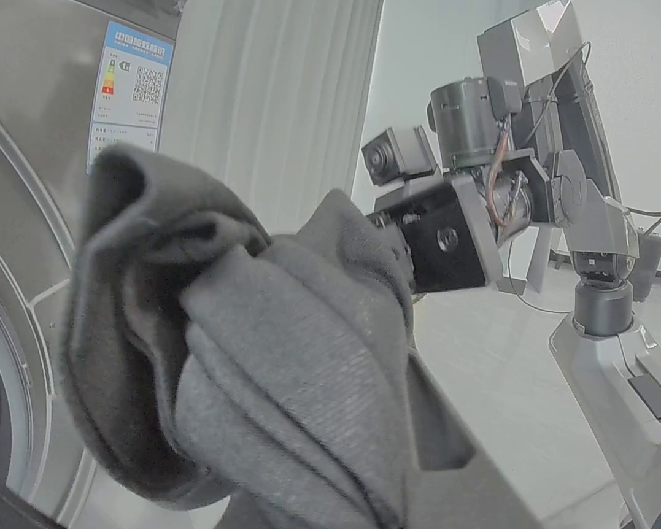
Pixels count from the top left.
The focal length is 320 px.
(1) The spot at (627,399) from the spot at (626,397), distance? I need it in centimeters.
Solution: Around 0.3 centimeters, point to point.
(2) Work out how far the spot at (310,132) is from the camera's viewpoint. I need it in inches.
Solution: 59.1 inches.
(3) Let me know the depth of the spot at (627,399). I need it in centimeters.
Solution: The camera is 27.3 centimeters from the spot at (627,399).
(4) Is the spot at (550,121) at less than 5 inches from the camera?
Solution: No.
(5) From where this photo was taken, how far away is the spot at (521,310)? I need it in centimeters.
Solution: It's 148.7 centimeters away.
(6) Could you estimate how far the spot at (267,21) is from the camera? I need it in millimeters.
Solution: 877 millimeters from the camera.
